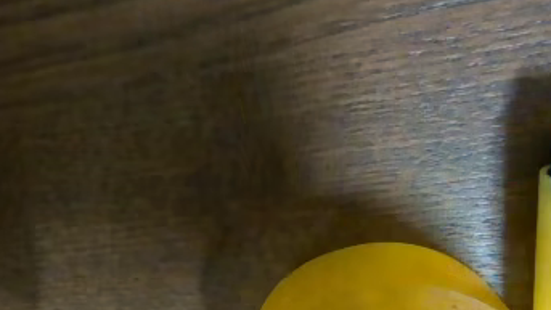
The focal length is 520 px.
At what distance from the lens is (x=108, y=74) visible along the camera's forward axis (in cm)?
9.6

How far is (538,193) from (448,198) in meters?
0.015

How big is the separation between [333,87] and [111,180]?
1.81 inches

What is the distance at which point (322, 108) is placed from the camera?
9.6 cm

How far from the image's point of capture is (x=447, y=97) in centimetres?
9.5

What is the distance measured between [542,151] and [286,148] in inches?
1.77

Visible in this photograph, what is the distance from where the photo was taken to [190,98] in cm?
9.6

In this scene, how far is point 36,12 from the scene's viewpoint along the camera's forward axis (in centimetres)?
9.4

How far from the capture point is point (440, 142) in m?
0.096

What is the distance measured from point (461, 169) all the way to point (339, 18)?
0.114 ft

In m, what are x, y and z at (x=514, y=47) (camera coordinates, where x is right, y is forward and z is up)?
(0.040, 0.093, 0.018)

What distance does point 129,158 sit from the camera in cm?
9.9

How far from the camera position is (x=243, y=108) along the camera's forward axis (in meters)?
0.097

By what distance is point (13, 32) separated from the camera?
0.095 meters

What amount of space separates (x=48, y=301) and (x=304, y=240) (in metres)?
0.057

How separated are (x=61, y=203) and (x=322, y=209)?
0.171ft

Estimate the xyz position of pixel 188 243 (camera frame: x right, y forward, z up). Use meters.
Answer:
(-0.018, 0.103, -0.018)

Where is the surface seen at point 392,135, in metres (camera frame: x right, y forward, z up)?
(0.021, 0.097, 0.003)
